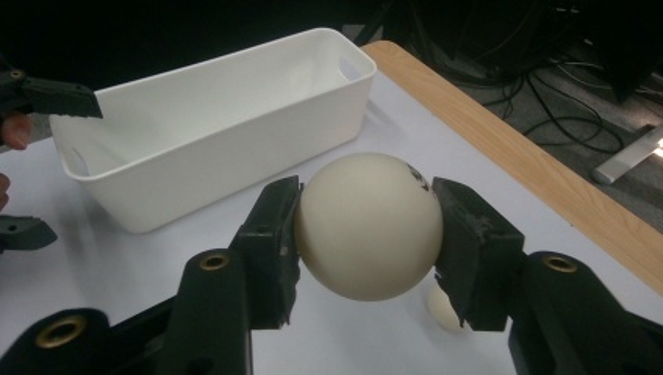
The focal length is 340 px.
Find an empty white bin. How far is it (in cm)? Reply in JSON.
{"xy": [211, 117], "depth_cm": 36.9}
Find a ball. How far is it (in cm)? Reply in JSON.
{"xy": [368, 227], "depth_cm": 7.9}
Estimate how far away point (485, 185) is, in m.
0.375
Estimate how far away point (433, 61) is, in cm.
140.9
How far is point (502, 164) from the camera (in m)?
0.423
